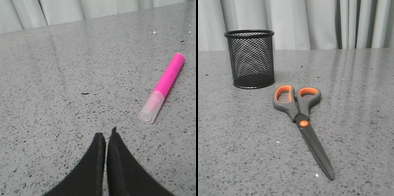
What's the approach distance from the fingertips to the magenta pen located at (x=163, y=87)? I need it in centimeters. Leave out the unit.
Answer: 11.2
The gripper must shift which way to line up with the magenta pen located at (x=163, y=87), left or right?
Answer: right
